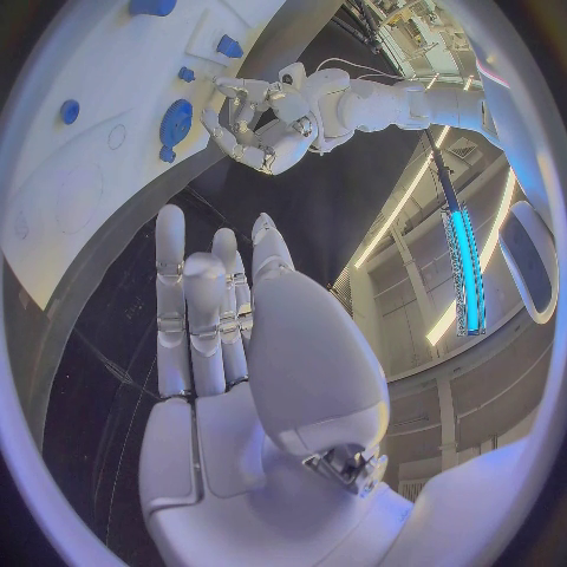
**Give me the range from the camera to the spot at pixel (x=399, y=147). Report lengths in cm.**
73.4 cm

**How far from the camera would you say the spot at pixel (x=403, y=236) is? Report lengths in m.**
2.042 m

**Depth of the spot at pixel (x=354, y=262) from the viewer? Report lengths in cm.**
214.9 cm

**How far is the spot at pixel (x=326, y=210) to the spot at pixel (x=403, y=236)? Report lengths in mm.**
2042 mm

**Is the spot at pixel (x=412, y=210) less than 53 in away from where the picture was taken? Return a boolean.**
false

